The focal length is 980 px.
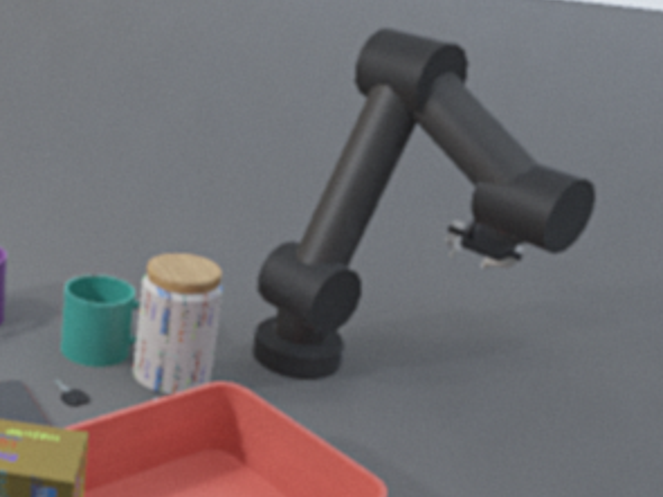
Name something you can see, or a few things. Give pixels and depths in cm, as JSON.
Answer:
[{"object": "jar", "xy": [178, 322], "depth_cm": 101.6}]

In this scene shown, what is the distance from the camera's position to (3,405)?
95.4 cm

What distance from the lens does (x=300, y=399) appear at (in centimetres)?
110.1

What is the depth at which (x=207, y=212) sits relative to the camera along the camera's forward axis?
161.2cm

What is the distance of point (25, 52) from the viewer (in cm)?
255.6

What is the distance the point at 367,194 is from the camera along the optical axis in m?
1.12

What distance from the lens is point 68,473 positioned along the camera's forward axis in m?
0.56

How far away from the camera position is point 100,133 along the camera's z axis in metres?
1.95

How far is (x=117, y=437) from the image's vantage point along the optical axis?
2.842ft
